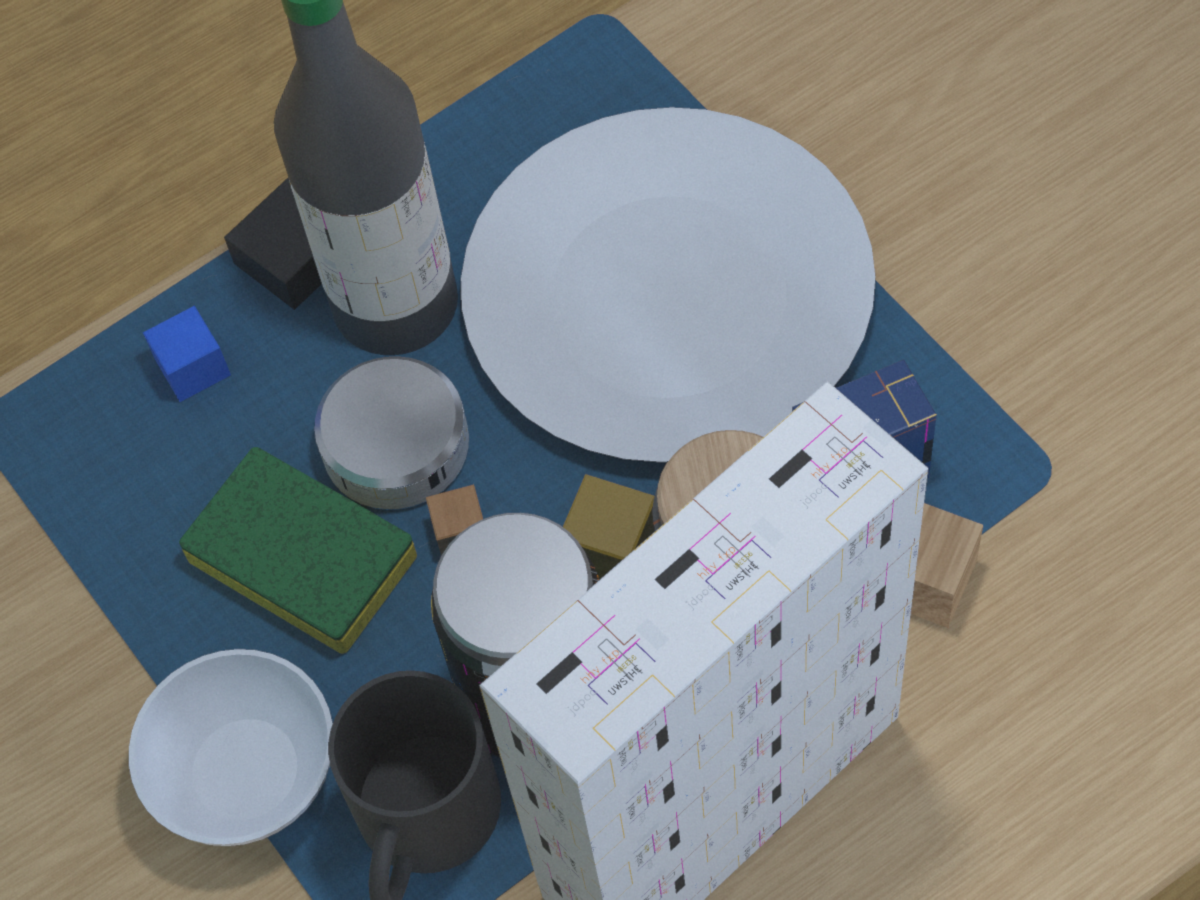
Question: Tell me which of the cube at pixel 453,513 and the box at pixel 718,666 sits nearer to the lens. Reply in plain English.
Answer: Weighing the cube at pixel 453,513 against the box at pixel 718,666 for camera distance, the nearer is the box.

Question: Find the depth of the bottle at pixel 363,186. Reply in plain English.
Answer: The scene depth at the bottle at pixel 363,186 is 1.26 meters.

Question: Given 3 meters, is the spot at pixel 250,605 nearer the camera than that?
Answer: Yes.

Question: How far is the spot at pixel 585,382 located from the cube at pixel 453,513? Reply in plain English.
Answer: The spot at pixel 585,382 and the cube at pixel 453,513 sit about 0.12 meters from each other.

Question: Work out how far the spot at pixel 455,518 is from the camera's viewpoint. Reply in plain English.
Answer: Along the camera's viewing axis, the spot at pixel 455,518 is 1.33 meters out.

Question: Estimate the distance between the camera and the mug at pixel 411,768. Reply in plain English.
Answer: The depth of the mug at pixel 411,768 is 1.29 meters.

Question: Range to the spot at pixel 897,398? Reply in plain English.
Answer: In camera coordinates, the spot at pixel 897,398 has a depth of 1.29 meters.

Question: Camera distance of the spot at pixel 724,873? Reply in plain English.
Answer: From the lens, the spot at pixel 724,873 is about 1.24 meters away.

